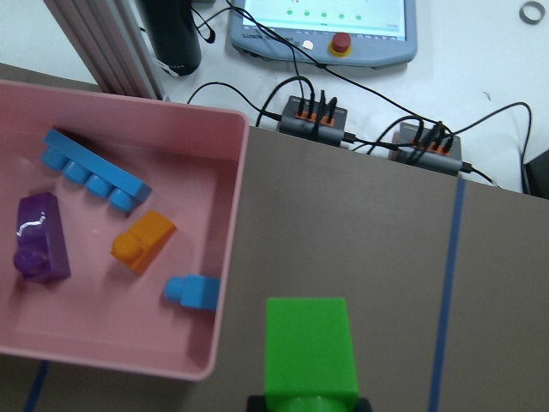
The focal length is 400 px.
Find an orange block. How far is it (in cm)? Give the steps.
Location: (135, 248)
Opposite edges: (124, 263), (160, 215)
Size in pixels = sqrt((160 - 124)**2 + (263 - 215)**2) = 60 px
Actual size ~ 6.3 cm
Distance = focal length * actual size / size in pixels = 400 * 6.3 / 60 = 42.0 cm
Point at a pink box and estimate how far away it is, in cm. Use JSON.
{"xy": [107, 317], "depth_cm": 41.9}
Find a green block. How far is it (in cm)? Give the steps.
Location: (310, 358)
Opposite edges: (266, 354), (353, 354)
Size in pixels = 353 - 266 = 87 px
Actual size ~ 3.1 cm
Distance = focal length * actual size / size in pixels = 400 * 3.1 / 87 = 14.3 cm
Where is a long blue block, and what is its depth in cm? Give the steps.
Location: (84, 167)
Opposite edges: (45, 144), (141, 202)
Size in pixels = sqrt((141 - 45)**2 + (202 - 144)**2) = 112 px
Actual size ~ 13.2 cm
Distance = focal length * actual size / size in pixels = 400 * 13.2 / 112 = 47.1 cm
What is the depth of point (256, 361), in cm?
41.2
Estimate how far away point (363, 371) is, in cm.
41.4
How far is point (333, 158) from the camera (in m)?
0.486
